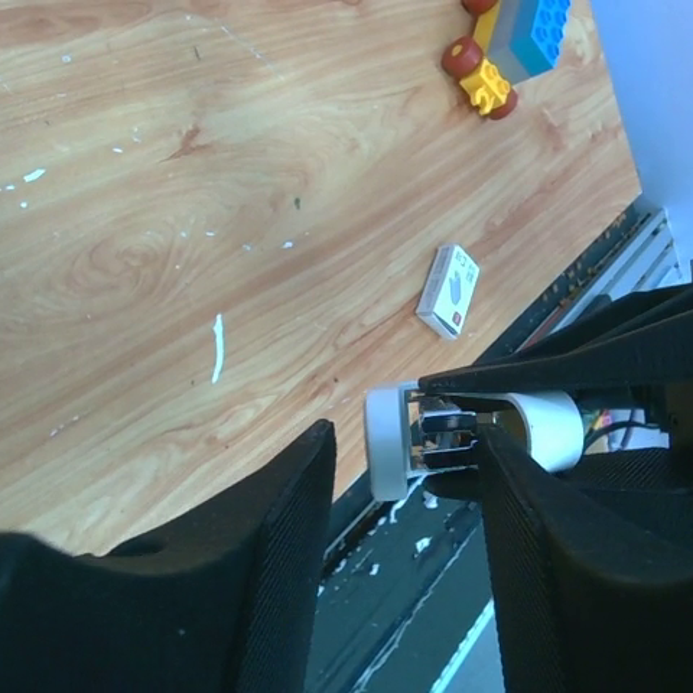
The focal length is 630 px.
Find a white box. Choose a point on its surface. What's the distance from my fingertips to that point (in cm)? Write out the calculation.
Where the fingertips would meet: at (403, 430), depth ≈ 14.9 cm
White box: at (443, 303), depth ≈ 40.9 cm
Forward = object depth − fingertip depth = 40.9 − 14.9 = 26.0 cm
Right of the fingertips ≈ 2.5 cm
Down from the fingertips ≈ -5.1 cm
Total distance = √(forward² + right² + down²) = √(26.0² + 2.5² + (-5.1)²) = 26.6 cm
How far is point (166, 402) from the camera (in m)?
0.29
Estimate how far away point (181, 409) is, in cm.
29.0
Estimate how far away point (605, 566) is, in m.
0.06
